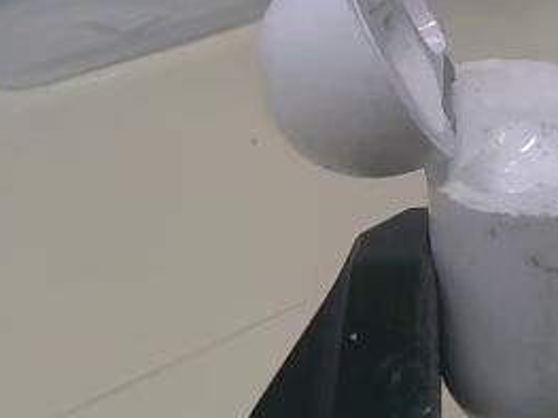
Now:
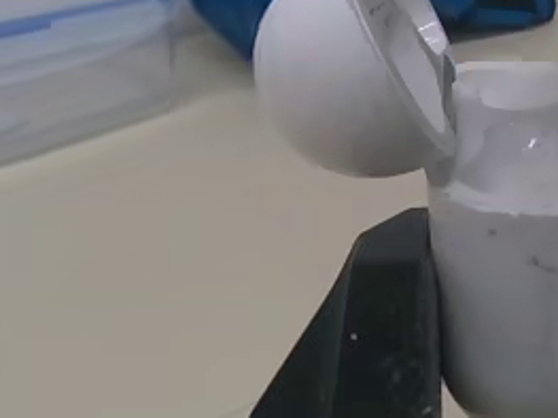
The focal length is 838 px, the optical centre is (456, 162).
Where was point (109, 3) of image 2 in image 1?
out of view
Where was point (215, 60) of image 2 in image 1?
out of view
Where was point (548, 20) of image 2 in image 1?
out of view
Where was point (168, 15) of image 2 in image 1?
out of view
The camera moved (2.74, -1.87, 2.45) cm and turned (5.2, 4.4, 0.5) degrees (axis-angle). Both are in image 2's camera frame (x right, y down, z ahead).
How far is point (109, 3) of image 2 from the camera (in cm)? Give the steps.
In image 1: out of view, so can't triangulate
Depth ≈ 44.7 cm
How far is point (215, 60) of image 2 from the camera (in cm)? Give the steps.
In image 1: out of view, so can't triangulate
Depth ≈ 58.4 cm
